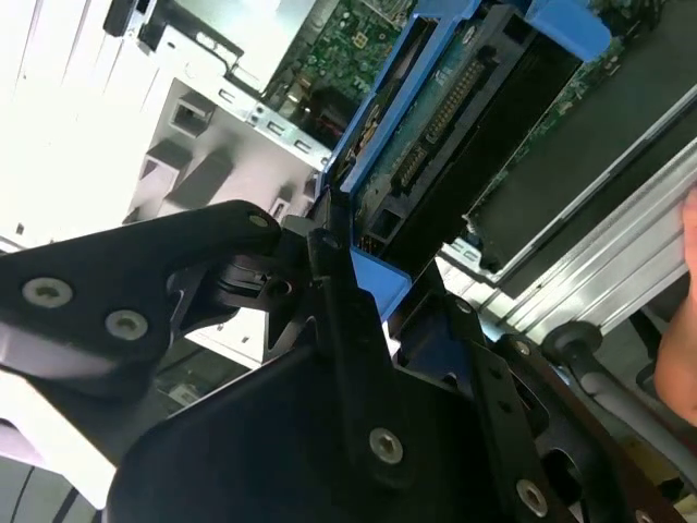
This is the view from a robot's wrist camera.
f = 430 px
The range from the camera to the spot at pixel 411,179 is 12.4 centimeters.
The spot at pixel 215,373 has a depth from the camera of 180.8 centimeters.
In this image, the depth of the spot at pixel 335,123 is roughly 30.8 centimeters.
